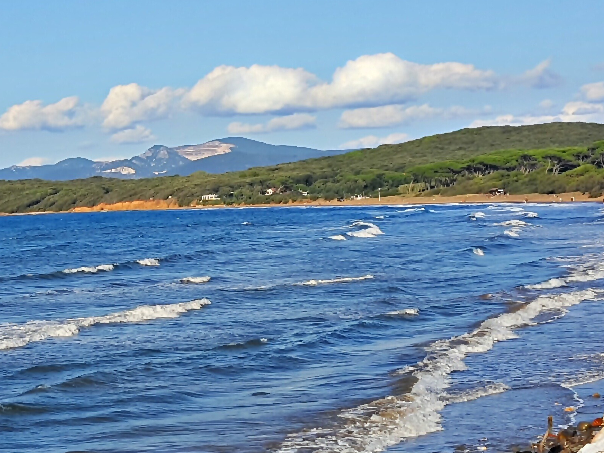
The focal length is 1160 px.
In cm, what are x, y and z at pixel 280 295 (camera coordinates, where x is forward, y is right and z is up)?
(4512, -92, -271)

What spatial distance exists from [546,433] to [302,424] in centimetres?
428

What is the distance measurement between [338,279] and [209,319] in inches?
606

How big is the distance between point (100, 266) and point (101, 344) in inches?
1272

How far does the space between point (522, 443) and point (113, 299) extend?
91.0ft

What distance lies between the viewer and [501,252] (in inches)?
2613

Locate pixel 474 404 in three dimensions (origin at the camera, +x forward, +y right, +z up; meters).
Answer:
(22.90, 3.31, -3.49)

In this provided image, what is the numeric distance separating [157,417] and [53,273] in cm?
3862

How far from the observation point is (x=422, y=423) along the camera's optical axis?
21.1m

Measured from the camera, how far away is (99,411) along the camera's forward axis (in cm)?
2233

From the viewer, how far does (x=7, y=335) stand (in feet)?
109

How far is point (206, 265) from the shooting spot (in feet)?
211

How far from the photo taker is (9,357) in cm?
2887

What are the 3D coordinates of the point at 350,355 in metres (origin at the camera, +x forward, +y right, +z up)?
(29.59, 1.18, -3.30)

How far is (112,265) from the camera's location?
63.3 metres

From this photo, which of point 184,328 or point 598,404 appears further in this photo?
point 184,328

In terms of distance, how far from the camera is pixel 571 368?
26.9m

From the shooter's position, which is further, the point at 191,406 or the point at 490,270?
the point at 490,270

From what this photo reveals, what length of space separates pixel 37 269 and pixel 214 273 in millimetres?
11169

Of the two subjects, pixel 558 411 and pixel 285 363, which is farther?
pixel 285 363

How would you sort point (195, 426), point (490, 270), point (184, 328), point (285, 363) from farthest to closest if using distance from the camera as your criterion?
point (490, 270), point (184, 328), point (285, 363), point (195, 426)

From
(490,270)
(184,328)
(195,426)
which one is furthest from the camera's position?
(490,270)

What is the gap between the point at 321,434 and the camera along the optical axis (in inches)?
793
